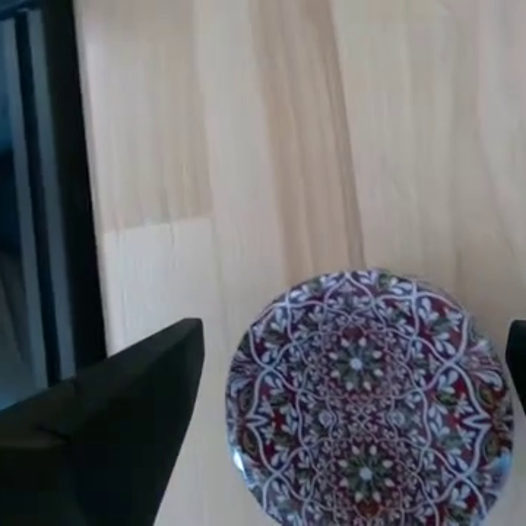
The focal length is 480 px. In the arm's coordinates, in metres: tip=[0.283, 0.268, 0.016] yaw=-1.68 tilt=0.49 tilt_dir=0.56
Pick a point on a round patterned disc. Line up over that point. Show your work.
Round patterned disc: pixel (363, 395)
Going straight down, the gripper lands at: (362, 341)
Error right in the image: about 0.003 m
Error up in the image: about -0.010 m
Image right, in the arm's axes = (cos(yaw), sin(yaw)) = (cos(-1.68), sin(-1.68)) = (-0.109, -0.994)
Image up, in the arm's axes = (-sin(yaw), cos(yaw)) = (0.994, -0.109)
Move = error right * image right + error up * image up = 0.003 * (-0.109, -0.994) + (-0.010) * (0.994, -0.109) = (-0.010, -0.002) m
Goal = tip + move = (0.283, 0.268) + (-0.010, -0.002) = (0.273, 0.266) m
Distance to move = sqrt((-0.010)^2 + (-0.002)^2) = 0.010 m
Lined up before the move (within 0.02 m)? 0.010 < 0.02, so yes
